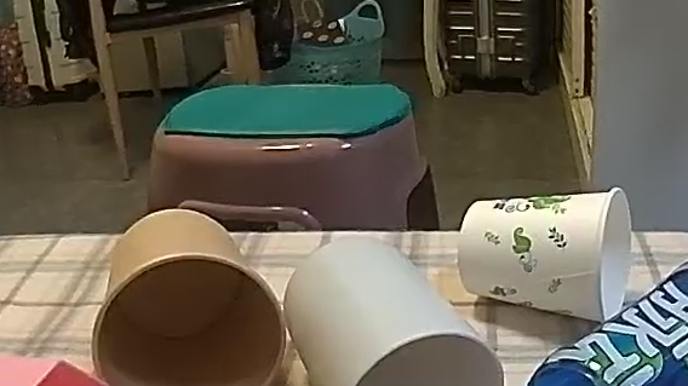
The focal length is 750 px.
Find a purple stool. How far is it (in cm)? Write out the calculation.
Pixel: (236, 154)
Edges: (152, 154), (422, 158)
Size in the image = √((422 − 152)² + (158 − 154)²) = 270 px
Actual size ≈ 32.6 cm
Depth = focal length × actual size / size in the image = 750 × 32.6 / 270 = 90.6 cm
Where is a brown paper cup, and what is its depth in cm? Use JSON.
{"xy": [189, 334], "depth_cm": 40.7}
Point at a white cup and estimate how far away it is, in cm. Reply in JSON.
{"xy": [405, 384], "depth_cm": 30.7}
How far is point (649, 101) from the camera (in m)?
1.202
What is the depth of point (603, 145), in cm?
125.9
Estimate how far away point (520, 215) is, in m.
0.380
